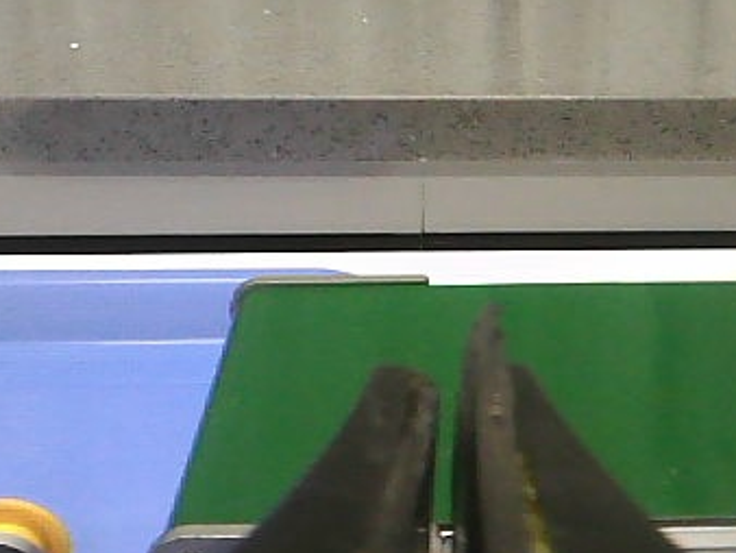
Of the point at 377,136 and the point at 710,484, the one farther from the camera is the point at 377,136.
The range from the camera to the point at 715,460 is 32.8 cm.
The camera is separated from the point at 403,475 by 9.3 cm.
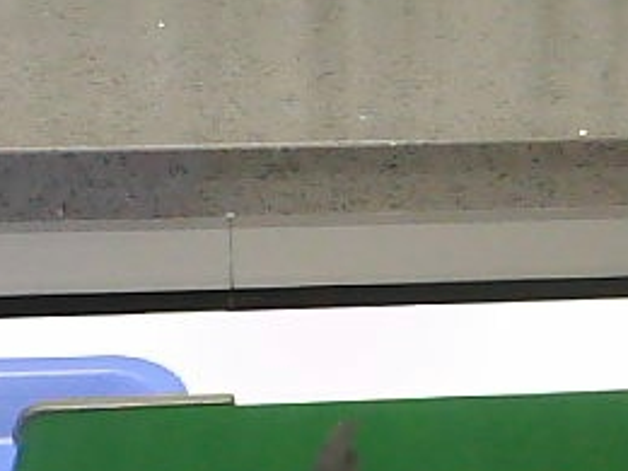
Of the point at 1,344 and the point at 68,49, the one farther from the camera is the point at 68,49.
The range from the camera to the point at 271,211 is 59.6 cm.
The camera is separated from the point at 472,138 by 58.4 cm.
